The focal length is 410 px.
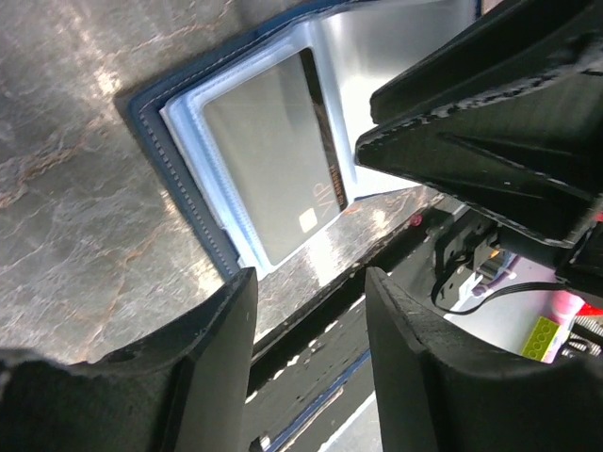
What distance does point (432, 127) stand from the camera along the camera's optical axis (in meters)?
0.14

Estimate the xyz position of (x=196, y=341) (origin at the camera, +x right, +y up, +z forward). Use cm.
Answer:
(-2.1, -2.3, 8.3)

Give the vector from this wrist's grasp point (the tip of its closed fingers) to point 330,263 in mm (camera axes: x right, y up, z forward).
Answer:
(14, -3, 96)

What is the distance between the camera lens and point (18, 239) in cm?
13.4

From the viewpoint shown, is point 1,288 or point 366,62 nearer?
point 1,288

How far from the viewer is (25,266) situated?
5.45 inches

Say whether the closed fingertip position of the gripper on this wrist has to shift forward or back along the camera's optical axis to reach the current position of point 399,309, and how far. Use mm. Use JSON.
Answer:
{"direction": "back", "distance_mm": 48}

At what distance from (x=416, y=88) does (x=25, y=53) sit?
12.8cm

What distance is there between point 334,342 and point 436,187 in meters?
0.17

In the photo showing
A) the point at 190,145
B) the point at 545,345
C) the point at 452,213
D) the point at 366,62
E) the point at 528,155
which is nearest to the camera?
the point at 528,155

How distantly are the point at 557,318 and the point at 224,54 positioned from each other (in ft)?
2.32

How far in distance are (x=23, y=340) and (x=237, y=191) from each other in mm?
93

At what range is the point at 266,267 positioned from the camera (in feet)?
0.64

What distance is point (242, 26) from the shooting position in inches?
6.08

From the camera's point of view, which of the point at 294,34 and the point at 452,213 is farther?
the point at 452,213

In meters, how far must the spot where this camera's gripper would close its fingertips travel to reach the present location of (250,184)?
0.05

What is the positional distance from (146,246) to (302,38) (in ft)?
0.34

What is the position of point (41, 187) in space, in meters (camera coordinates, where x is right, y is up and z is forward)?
(-0.083, 0.012, 0.133)

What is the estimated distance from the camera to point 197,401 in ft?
0.23

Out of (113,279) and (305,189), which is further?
(305,189)

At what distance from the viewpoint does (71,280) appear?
15.0cm

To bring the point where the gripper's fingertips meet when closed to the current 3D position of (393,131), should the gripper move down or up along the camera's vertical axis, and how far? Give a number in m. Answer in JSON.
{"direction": "up", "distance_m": 0.052}

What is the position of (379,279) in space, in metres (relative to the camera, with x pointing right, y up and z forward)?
(0.025, -0.017, 0.127)

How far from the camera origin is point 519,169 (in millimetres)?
128

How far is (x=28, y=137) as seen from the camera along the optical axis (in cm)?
12.5

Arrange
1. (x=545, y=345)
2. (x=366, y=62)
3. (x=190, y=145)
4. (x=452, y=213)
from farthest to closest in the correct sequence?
(x=545, y=345) > (x=452, y=213) > (x=366, y=62) > (x=190, y=145)

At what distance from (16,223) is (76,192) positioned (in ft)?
0.07
